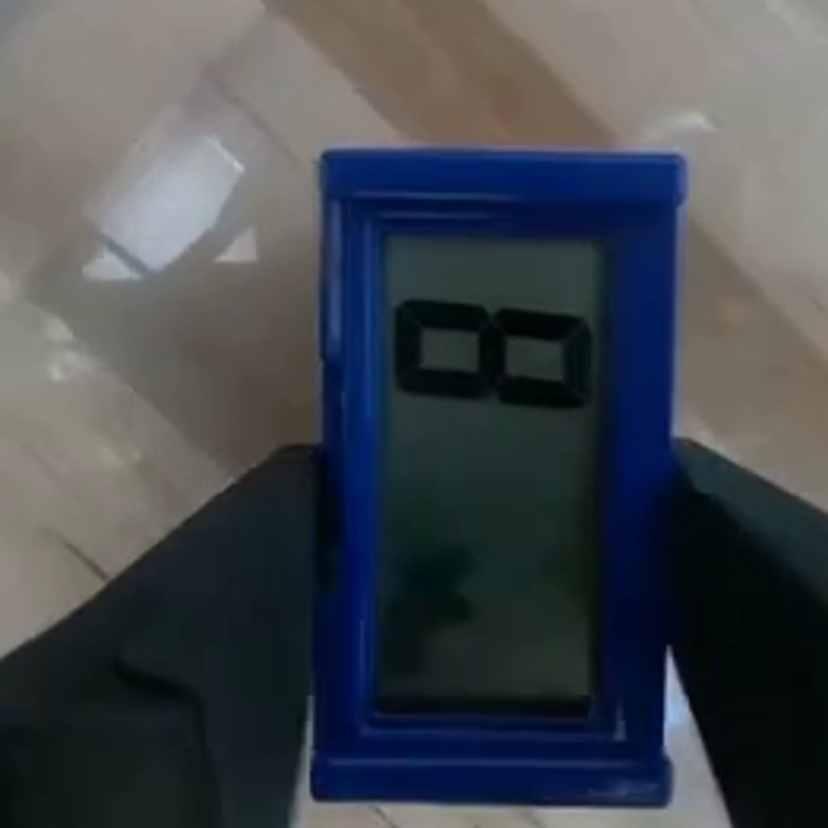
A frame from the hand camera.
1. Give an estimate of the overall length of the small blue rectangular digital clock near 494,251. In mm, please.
60 millimetres
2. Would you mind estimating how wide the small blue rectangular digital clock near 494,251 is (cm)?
3.2 centimetres
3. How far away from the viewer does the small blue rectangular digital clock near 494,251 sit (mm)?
98 millimetres
